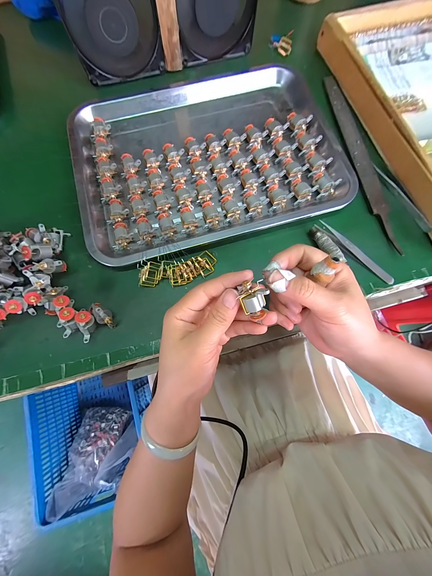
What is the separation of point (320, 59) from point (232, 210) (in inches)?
13.41

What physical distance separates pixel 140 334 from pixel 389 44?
1.828ft

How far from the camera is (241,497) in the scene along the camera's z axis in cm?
20.3

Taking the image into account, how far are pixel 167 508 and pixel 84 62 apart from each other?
57.0 cm

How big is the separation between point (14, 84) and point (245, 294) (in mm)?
529

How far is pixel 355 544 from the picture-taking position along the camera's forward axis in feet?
0.510

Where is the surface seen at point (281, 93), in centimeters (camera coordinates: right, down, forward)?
(10.4, -30.9, 34.4)

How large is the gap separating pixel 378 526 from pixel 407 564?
19mm

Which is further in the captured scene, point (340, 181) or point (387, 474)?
point (340, 181)

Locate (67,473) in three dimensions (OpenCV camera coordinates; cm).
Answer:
(-51.5, 64.4, 75.3)

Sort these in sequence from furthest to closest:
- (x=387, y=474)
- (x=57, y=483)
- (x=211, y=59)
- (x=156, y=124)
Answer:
(x=57, y=483), (x=211, y=59), (x=156, y=124), (x=387, y=474)

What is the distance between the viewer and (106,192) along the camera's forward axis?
0.282 m

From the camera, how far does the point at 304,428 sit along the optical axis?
315 mm

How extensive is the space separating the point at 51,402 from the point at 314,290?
101.6 cm

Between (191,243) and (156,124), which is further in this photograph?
(156,124)

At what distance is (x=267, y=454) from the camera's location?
0.991 feet

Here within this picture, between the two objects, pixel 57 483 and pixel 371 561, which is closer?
pixel 371 561

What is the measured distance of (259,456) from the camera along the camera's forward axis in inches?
11.98

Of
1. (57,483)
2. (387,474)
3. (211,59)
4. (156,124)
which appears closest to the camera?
(387,474)

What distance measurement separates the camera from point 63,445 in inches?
30.86

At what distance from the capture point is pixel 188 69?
1.180 feet

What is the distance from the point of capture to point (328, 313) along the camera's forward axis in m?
0.166

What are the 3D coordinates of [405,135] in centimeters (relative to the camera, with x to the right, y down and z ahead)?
(24.1, -19.4, 27.6)
